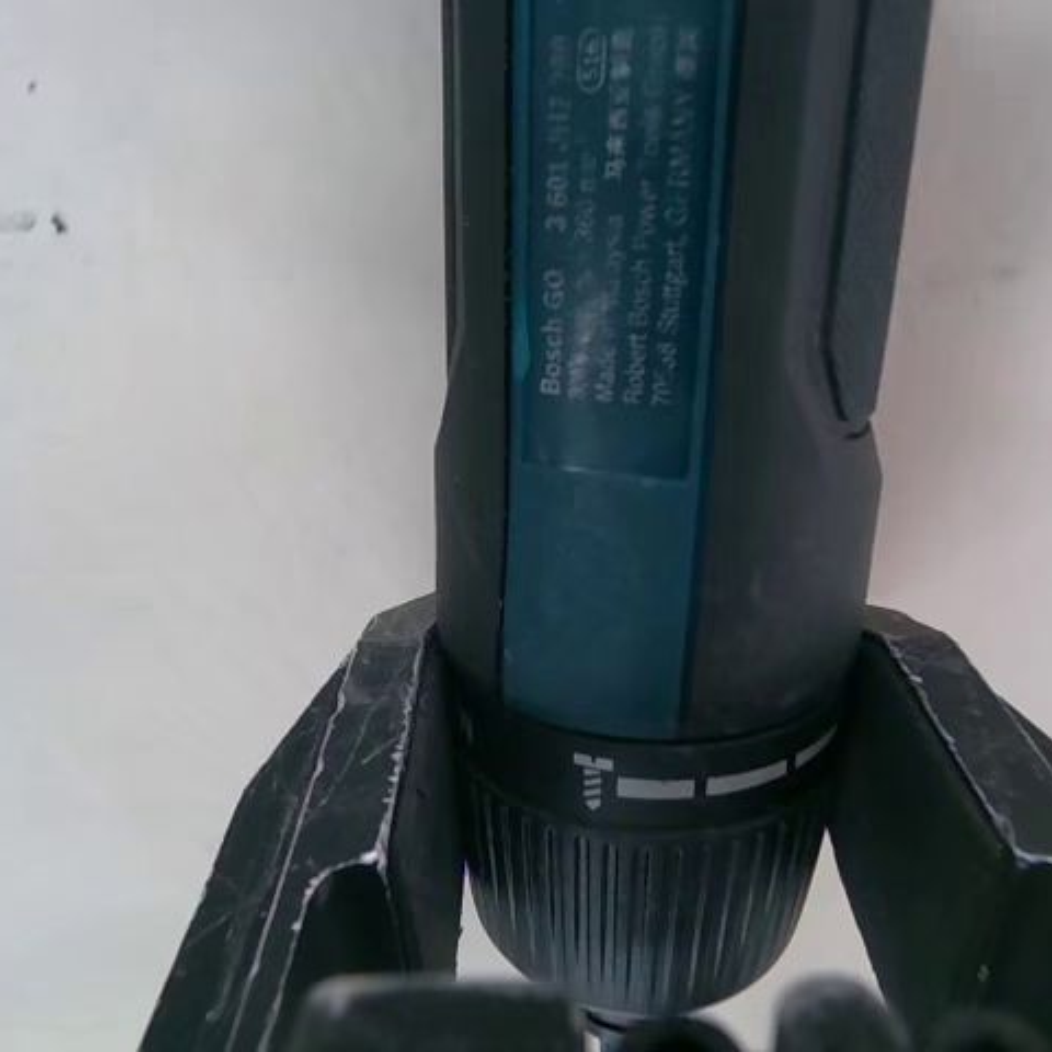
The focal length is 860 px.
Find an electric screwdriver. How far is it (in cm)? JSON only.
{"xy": [678, 174], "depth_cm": 5.7}
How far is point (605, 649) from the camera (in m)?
0.07
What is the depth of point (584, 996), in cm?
7.9
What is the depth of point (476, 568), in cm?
7.0
